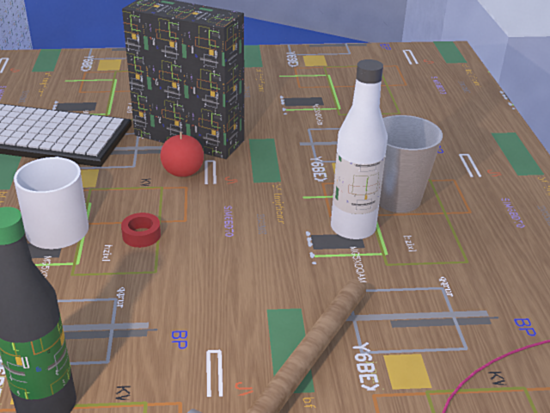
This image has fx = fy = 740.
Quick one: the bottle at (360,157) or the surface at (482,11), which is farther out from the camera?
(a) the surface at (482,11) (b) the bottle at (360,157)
(a) the surface at (482,11)

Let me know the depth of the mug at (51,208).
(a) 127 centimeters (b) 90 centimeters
(b) 90 centimeters

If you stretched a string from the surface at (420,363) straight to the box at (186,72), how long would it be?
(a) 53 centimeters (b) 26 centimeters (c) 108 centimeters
(a) 53 centimeters

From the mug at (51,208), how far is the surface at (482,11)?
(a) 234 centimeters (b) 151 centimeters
(b) 151 centimeters

